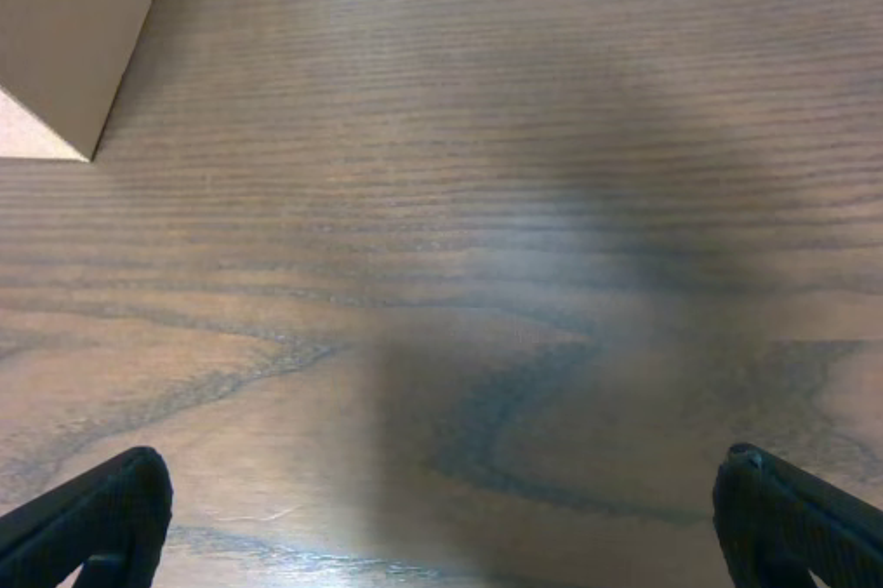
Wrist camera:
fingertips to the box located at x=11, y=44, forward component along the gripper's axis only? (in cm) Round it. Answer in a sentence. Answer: The along-axis distance from the fingertips to the box located at x=11, y=44 works out to 13 cm.
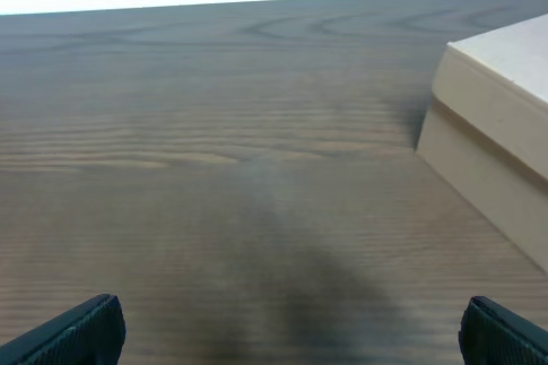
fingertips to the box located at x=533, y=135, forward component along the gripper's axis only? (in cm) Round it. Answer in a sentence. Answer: The along-axis distance from the fingertips to the box located at x=533, y=135 works out to 13 cm.
